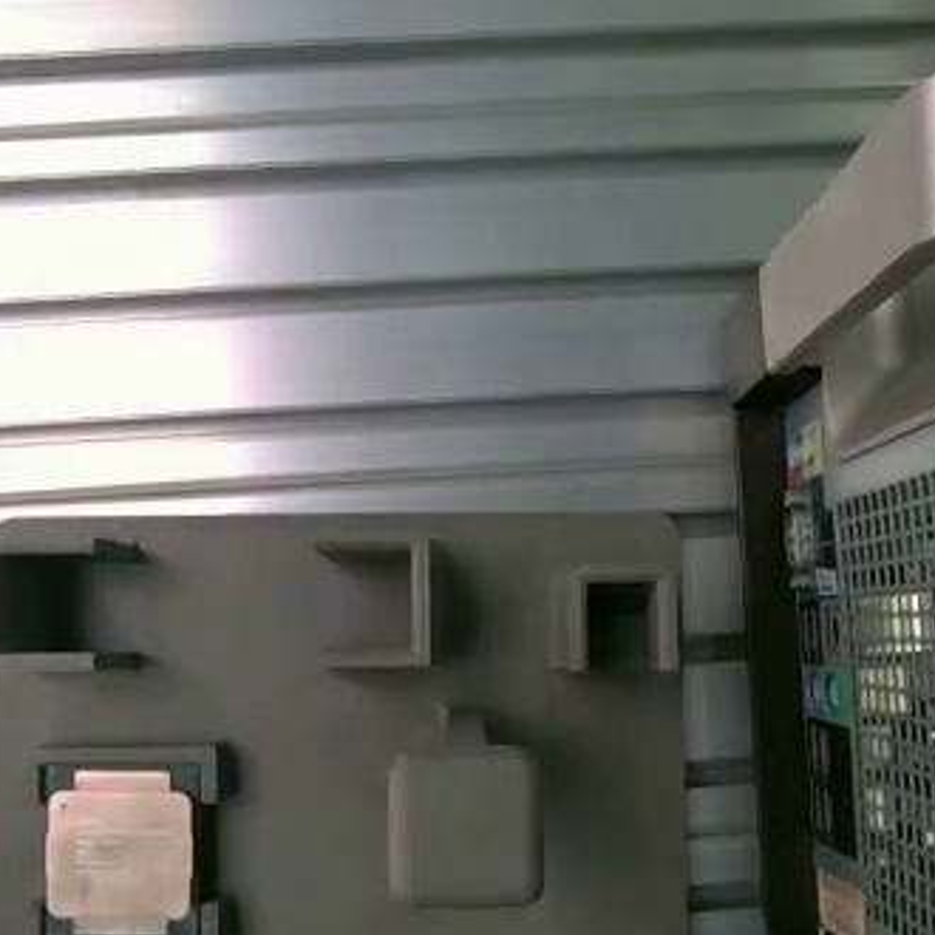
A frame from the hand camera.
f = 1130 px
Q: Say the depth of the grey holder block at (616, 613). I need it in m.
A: 0.34 meters
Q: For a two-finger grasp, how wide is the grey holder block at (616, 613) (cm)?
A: 4 centimeters
